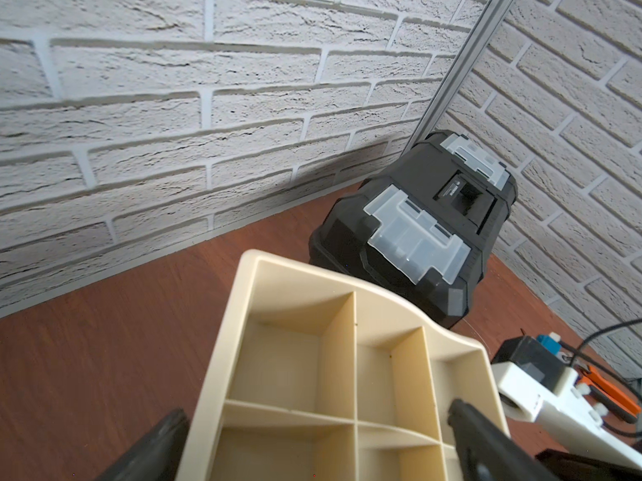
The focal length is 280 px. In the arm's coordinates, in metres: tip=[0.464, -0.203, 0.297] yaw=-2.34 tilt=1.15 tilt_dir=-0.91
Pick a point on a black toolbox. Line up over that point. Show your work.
Black toolbox: pixel (409, 234)
Going straight down, the gripper lands at: (246, 468)
Error right in the picture ≈ 0.141 m
Error up in the picture ≈ 0.206 m
Picture right, in the arm's axes = (cos(yaw), sin(yaw)) = (cos(-2.34), sin(-2.34)) = (-0.696, -0.718)
Picture up, in the arm's axes = (-sin(yaw), cos(yaw)) = (0.718, -0.696)
Move = error right * picture right + error up * picture up = 0.141 * (-0.696, -0.718) + 0.206 * (0.718, -0.696) = (0.050, -0.245) m
New position = tip + move = (0.464, -0.203) + (0.050, -0.245) = (0.514, -0.448) m
Length of the move = sqrt(0.050^2 + (-0.245)^2) = 0.250 m
Lined up to begin with (within 0.02 m)? 0.250 >= 0.02, so no
